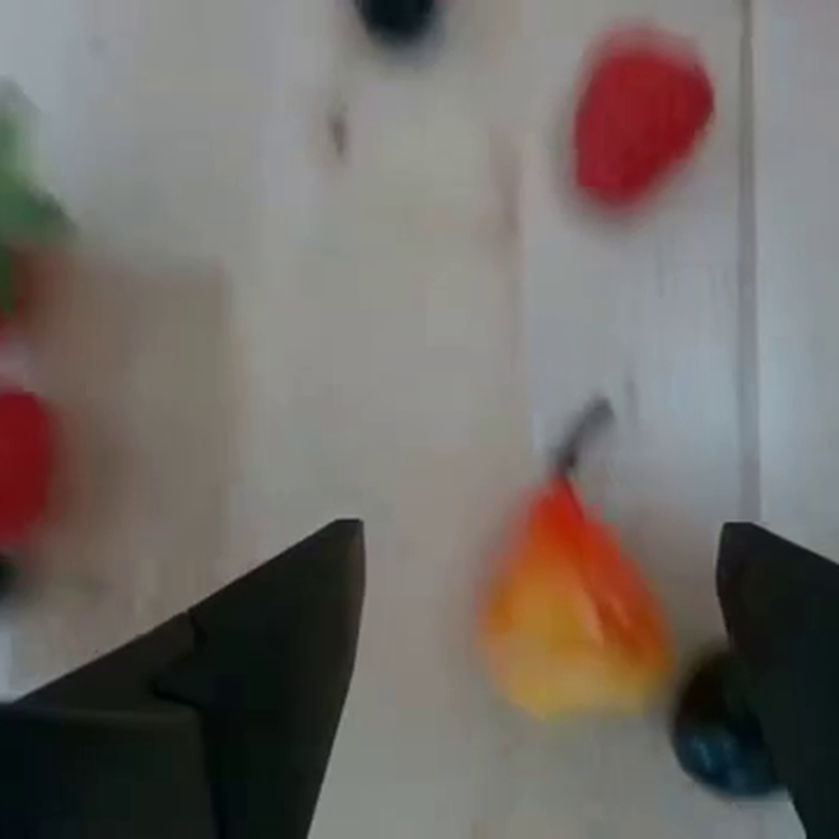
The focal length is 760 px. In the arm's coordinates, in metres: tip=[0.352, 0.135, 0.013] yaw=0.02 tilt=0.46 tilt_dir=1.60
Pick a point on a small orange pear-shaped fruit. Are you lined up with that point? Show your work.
Small orange pear-shaped fruit: at (569, 616)
Where the gripper would land: (540, 548)
Error right in the picture ~ 0.004 m
Error up in the picture ~ -0.009 m
Picture right, in the arm's axes = (cos(yaw), sin(yaw)) = (cos(0.02), sin(0.02)) = (1.000, 0.020)
Picture up, in the arm's axes = (-sin(yaw), cos(yaw)) = (-0.020, 1.000)
Move = error right * picture right + error up * picture up = 0.004 * (1.000, 0.020) + (-0.009) * (-0.020, 1.000) = (0.004, -0.009) m
New position = tip + move = (0.352, 0.135) + (0.004, -0.009) = (0.356, 0.126) m
Length of the move = sqrt(0.004**2 + (-0.009)**2) = 0.010 m
Lined up (within 0.02 m)? 0.010 < 0.02, so yes
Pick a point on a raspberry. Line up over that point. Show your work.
Raspberry: at (642, 115)
Where the gripper would land: (540, 548)
Error right in the picture ~ 0.017 m
Error up in the picture ~ 0.074 m
Picture right, in the arm's axes = (cos(yaw), sin(yaw)) = (cos(0.02), sin(0.02)) = (1.000, 0.020)
Picture up, in the arm's axes = (-sin(yaw), cos(yaw)) = (-0.020, 1.000)
Move = error right * picture right + error up * picture up = 0.017 * (1.000, 0.020) + 0.074 * (-0.020, 1.000) = (0.016, 0.074) m
New position = tip + move = (0.352, 0.135) + (0.016, 0.074) = (0.368, 0.209) m
Length of the move = sqrt(0.016**2 + 0.074**2) = 0.076 m
Lined up already (within 0.02 m)? 0.076 >= 0.02, so no
